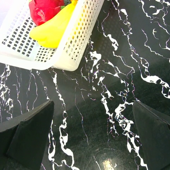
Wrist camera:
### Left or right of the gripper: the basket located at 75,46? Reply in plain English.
Relative to the end effector, the basket located at 75,46 falls on the left.

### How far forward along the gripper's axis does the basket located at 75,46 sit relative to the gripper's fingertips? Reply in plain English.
The fingertips would draw level with the basket located at 75,46 after a forward move of 17.7 cm.

